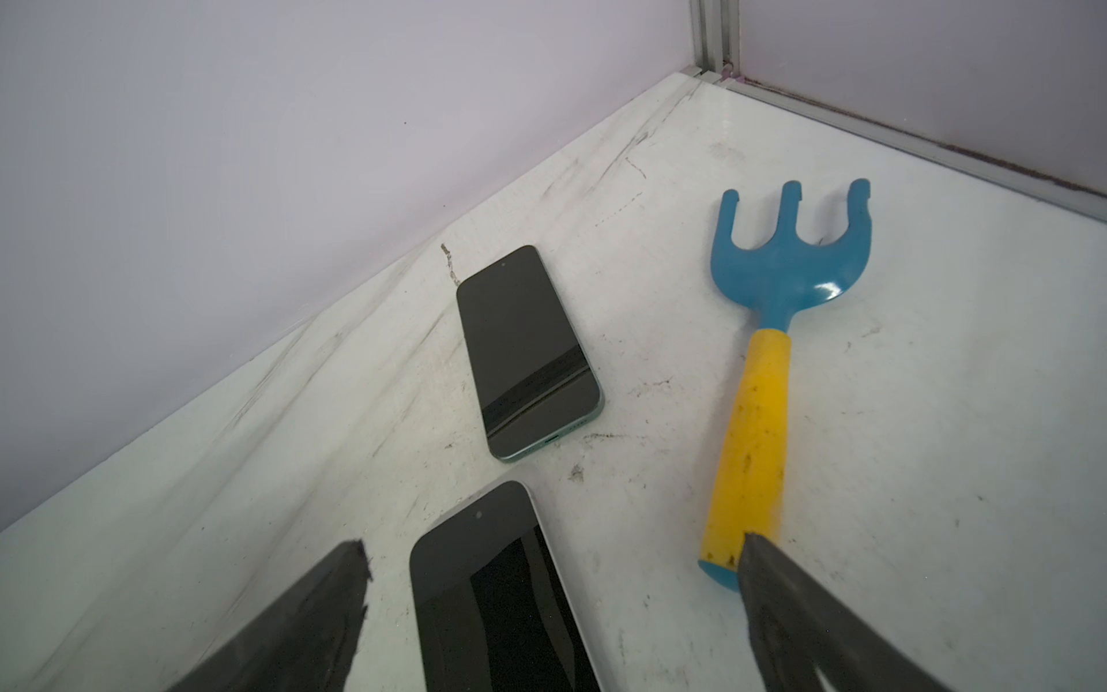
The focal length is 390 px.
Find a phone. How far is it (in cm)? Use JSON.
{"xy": [501, 638], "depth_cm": 16.5}
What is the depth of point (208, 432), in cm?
34.2
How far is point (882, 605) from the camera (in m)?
0.133
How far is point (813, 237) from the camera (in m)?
0.222
